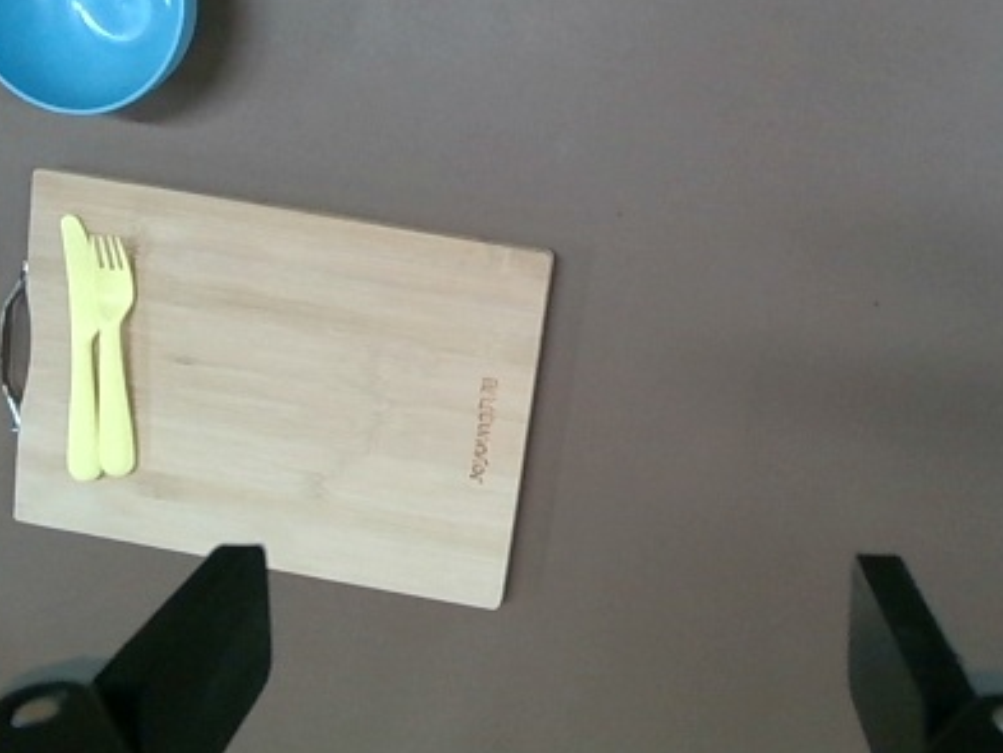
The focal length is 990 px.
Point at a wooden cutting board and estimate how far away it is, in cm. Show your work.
Position in the image: (312, 381)
Edge pixels: (30, 351), (526, 431)
Span in pixels = sqrt((526 - 30)**2 + (431 - 351)**2) = 502 px
Actual span ~ 32.4 cm
Depth = focal length * actual span / span in pixels = 990 * 32.4 / 502 = 63.9 cm
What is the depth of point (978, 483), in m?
0.621
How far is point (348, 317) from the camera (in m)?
0.617
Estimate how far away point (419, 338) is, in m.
0.617
